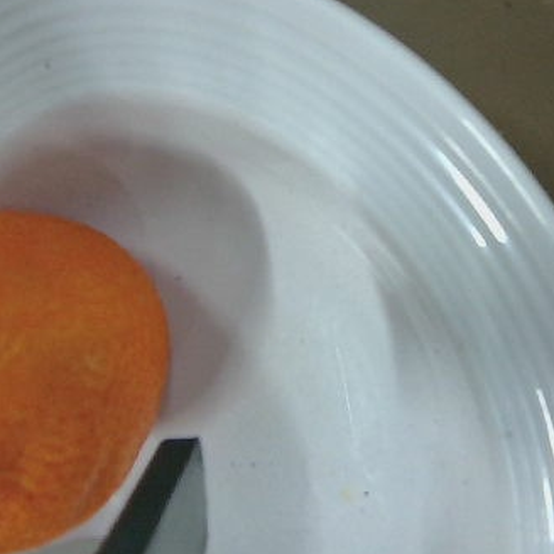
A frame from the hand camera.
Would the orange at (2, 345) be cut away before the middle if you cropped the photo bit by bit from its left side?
Yes.

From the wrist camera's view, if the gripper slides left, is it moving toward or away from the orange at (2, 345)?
Toward.

